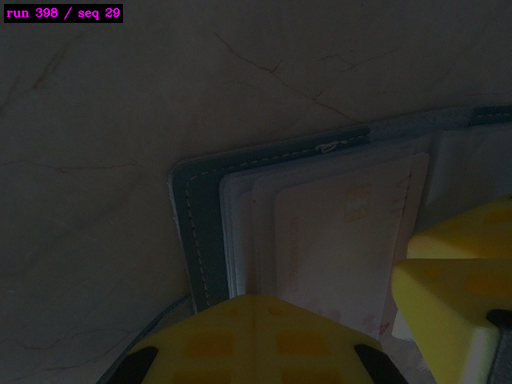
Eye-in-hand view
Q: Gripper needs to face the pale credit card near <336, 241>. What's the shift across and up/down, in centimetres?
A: 2.5 right, 1.7 up
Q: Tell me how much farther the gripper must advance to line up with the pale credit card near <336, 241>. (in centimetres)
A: 1.2
